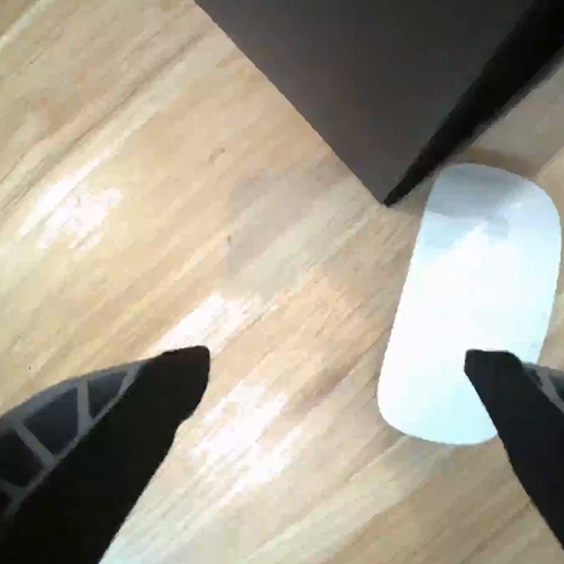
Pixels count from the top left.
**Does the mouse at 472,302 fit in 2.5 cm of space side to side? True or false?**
False

